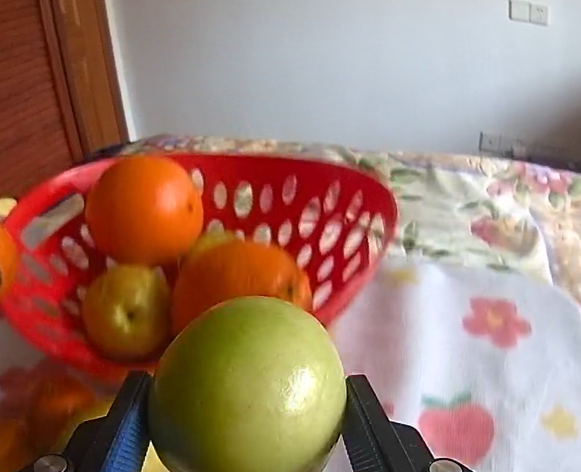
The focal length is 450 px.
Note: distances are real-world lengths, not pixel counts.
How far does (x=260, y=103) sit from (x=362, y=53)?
0.548 meters

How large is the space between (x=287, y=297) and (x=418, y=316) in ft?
0.416

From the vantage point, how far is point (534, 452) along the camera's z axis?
0.210m

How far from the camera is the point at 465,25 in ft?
5.304

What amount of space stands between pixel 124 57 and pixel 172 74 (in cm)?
29.8

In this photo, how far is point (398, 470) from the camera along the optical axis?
75 mm

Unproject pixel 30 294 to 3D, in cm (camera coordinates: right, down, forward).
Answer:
(-15.8, 3.4, 24.0)

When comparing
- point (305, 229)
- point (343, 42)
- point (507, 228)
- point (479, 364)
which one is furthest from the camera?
point (343, 42)

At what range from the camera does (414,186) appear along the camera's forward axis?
42.48 inches

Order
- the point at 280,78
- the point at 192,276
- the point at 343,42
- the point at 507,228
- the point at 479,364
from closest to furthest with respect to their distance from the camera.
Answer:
the point at 192,276 < the point at 479,364 < the point at 507,228 < the point at 343,42 < the point at 280,78

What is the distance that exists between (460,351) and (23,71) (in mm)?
1184

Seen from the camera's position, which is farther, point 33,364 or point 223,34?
point 223,34

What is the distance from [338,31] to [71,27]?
1219 millimetres

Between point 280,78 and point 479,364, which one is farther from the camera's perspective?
point 280,78

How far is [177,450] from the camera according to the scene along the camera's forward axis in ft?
0.295

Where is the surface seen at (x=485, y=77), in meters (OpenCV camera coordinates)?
(0.837, -0.678, 1.706)

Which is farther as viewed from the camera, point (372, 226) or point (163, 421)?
point (372, 226)

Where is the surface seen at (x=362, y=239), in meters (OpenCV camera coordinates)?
(0.044, 0.002, 0.276)

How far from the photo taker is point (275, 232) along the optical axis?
0.347 metres

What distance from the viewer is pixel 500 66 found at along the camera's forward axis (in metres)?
1.659

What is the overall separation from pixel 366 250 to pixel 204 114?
2.077m

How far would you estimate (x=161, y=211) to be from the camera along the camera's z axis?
0.890 ft

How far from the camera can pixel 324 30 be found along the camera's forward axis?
5.922 ft
